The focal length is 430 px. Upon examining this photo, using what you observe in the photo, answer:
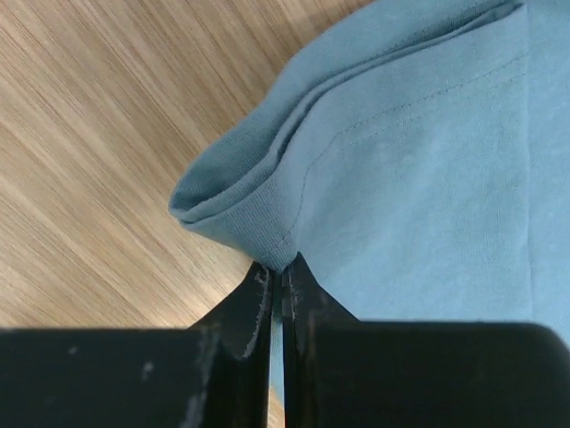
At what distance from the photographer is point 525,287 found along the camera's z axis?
0.698 ft

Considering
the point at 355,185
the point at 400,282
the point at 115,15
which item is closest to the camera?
the point at 115,15

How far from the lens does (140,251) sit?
170 millimetres

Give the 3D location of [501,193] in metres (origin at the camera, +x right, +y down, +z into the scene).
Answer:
(0.094, -0.009, 0.183)

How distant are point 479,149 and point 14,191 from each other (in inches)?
6.94

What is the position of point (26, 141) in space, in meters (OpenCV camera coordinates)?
(-0.087, -0.025, 0.145)

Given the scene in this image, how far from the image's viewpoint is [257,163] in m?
0.142

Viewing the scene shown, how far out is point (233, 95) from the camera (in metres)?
0.149

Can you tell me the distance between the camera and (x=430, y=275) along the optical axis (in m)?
0.195

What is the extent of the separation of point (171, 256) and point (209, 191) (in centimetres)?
4.4

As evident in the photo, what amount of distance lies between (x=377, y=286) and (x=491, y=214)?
0.196 ft

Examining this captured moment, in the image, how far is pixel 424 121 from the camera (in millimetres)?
158

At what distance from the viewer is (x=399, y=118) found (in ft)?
0.512

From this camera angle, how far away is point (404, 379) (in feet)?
0.104

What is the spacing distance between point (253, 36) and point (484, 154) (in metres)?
0.103

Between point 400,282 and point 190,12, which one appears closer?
point 190,12

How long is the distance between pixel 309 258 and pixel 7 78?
122 mm

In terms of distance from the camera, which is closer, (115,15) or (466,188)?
(115,15)

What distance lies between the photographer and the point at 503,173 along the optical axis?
0.587 ft

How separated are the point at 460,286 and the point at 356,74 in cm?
11.5

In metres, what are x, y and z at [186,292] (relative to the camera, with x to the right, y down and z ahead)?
(-0.042, 0.033, 0.181)

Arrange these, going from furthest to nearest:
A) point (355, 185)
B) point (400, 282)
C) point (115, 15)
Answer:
point (400, 282), point (355, 185), point (115, 15)

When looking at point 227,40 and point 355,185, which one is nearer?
point 227,40
